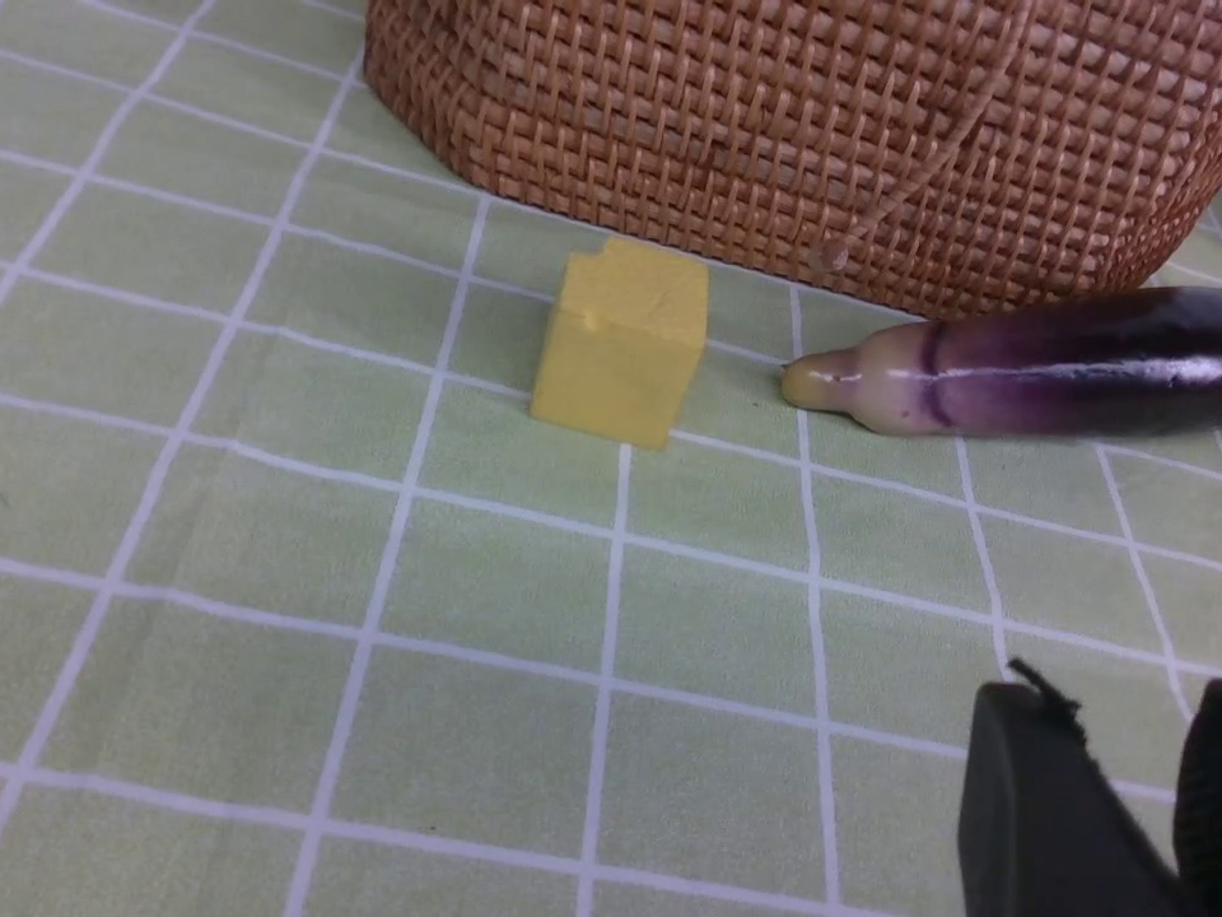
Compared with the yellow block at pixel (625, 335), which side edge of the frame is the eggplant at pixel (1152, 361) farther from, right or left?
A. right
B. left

B

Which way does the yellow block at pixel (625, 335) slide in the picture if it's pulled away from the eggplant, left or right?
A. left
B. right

A

